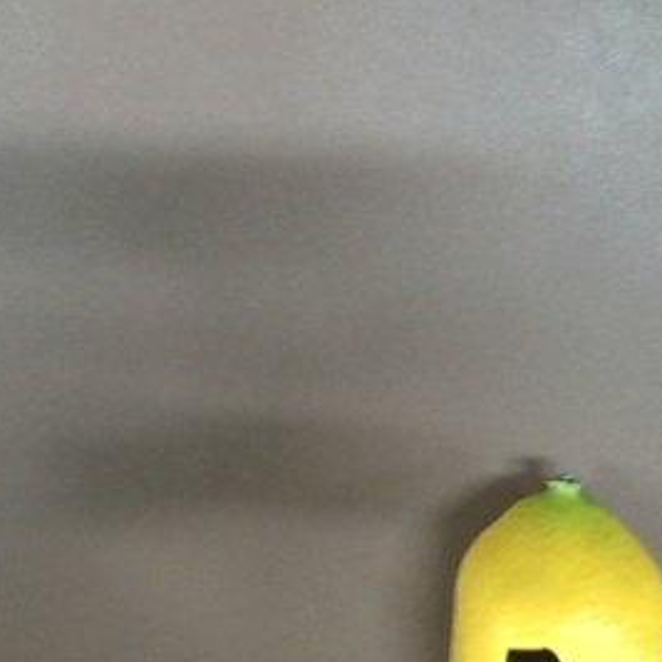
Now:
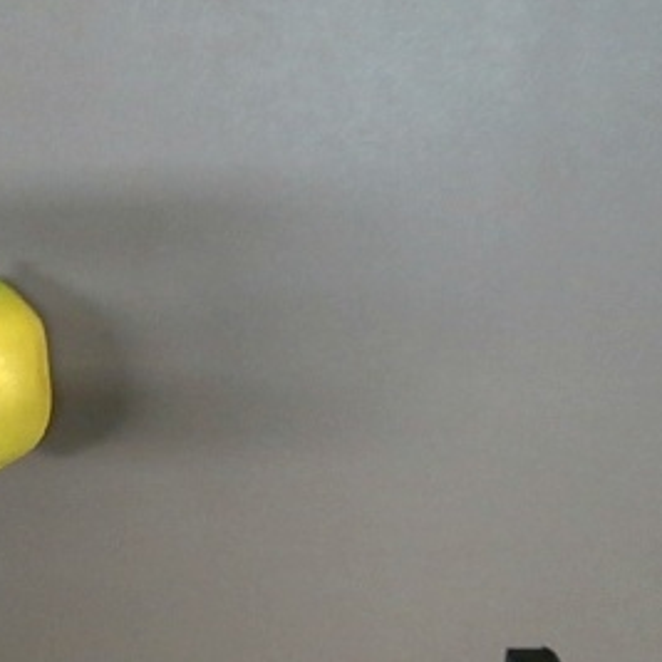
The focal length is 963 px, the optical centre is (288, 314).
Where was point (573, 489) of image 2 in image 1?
out of view
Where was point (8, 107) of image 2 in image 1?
[640, 226]
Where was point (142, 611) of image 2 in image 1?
out of view
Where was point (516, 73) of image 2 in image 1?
out of view
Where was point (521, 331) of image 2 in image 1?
out of view
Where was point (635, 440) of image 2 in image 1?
out of view
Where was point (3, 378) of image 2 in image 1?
out of view
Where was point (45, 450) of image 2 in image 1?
out of view
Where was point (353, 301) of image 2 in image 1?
out of view
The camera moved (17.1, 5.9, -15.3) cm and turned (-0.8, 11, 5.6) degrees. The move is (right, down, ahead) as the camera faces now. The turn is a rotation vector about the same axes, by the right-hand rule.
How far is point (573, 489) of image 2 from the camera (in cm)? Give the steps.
Same point in image 1: out of view, so can't triangulate
Estimated depth: about 48.3 cm
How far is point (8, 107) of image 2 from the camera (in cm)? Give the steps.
Same point in image 1: (640, 226)
Lens distortion: small
Without the rotation = (640, 226) rotated by (0.8, -11, -5.6) degrees = (432, 193)
Parallax in x = 432 - 8 = 424 px
Pixels from centre = 432 - 288 = 144 px
Depth = (focal length * move right - pixels from centre * move ahead) / parallax = (963 * 17.1 - 144 * (-15.3)) / 424 = (16467.3 - (-2203.2)) / 424 = 18670.5 / 424 = 44.0 cm
